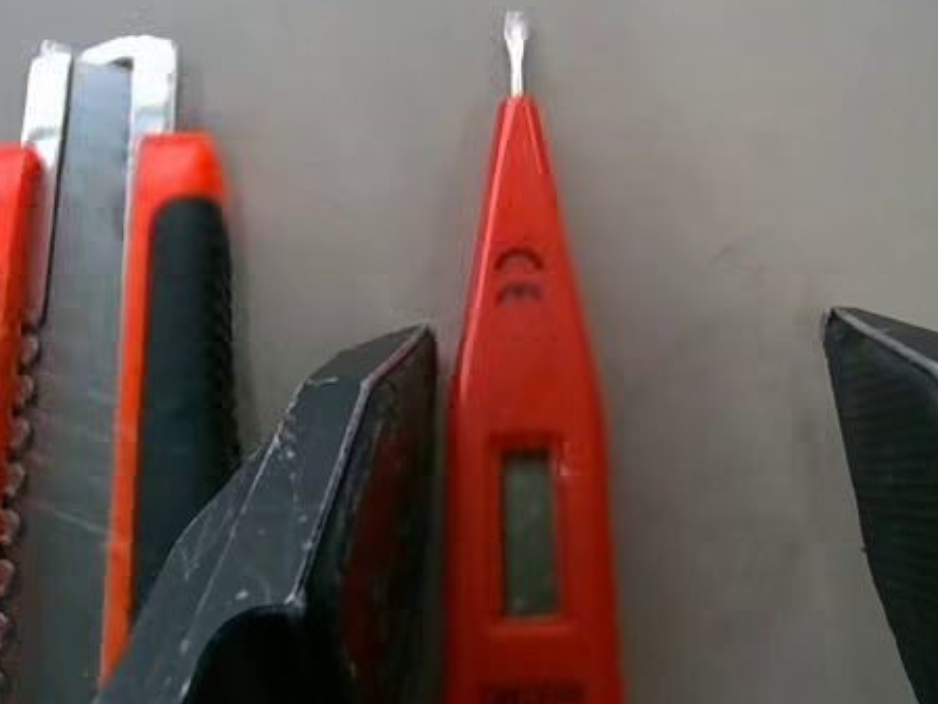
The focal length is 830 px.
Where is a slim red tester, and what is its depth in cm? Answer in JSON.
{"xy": [522, 497], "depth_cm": 8.2}
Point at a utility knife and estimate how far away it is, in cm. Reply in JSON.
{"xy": [68, 434], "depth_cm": 9.1}
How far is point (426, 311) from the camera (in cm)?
10.1
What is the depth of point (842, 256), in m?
0.109
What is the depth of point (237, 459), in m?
0.096
